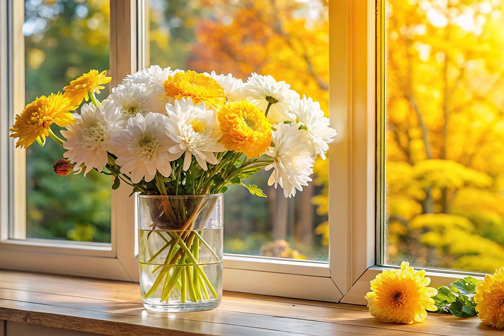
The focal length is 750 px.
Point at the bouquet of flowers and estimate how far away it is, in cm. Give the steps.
Location: (181, 141)
Edge pixels: (12, 131), (327, 148)
Size in pixels = √((327 − 12)² + (148 − 131)²) = 315 px
Physical size ≈ 45.4 cm
Depth = focal length × physical size ÷ size in pixels = 750 × 45.4 ÷ 315 = 108.1 cm
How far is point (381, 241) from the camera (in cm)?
122.0
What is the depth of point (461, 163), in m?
1.25
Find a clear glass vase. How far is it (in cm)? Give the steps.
Location: (181, 251)
Edge pixels: (179, 196), (181, 311)
Size in pixels = √((181 − 179)² + (311 − 196)²) = 115 px
Physical size ≈ 17.1 cm
Depth = focal length × physical size ÷ size in pixels = 750 × 17.1 ÷ 115 = 111.5 cm
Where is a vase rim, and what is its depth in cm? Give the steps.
Location: (181, 195)
Edge pixels: (137, 196), (223, 194)
Size in pixels = √((223 − 137)² + (196 − 194)²) = 86 px
Physical size ≈ 12.5 cm
Depth = focal length × physical size ÷ size in pixels = 750 × 12.5 ÷ 86 = 109.0 cm
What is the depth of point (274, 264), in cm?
126.4
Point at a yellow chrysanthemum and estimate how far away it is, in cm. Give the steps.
Location: (401, 295)
Edge pixels: (366, 298), (437, 292)
Size in pixels = √((437 − 366)² + (298 − 292)²) = 71 px
Physical size ≈ 10.1 cm
Depth = focal length × physical size ÷ size in pixels = 750 × 10.1 ÷ 71 = 106.7 cm
